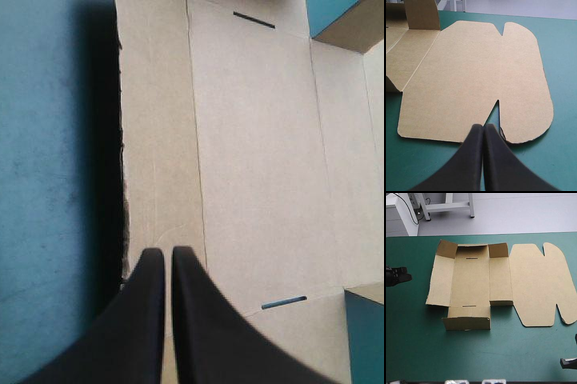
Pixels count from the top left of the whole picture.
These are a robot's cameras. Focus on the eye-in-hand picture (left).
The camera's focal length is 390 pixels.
[INFO] dist the box located at <257, 160> to the surface at <359, 281>: 178 millimeters
[INFO] dist the surface at <108, 254> to the surface at <296, 344>: 200 millimeters
[INFO] dist the surface at <101, 242> to the surface at <379, 370>: 336 millimeters
